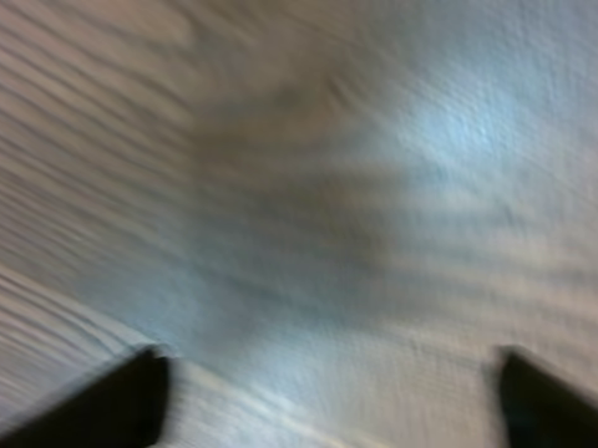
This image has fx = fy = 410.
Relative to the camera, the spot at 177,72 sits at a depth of 15 cm.
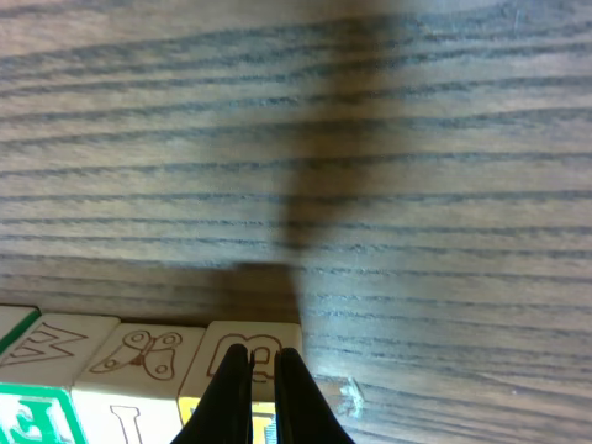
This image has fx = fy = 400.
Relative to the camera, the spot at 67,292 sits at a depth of 13 cm.
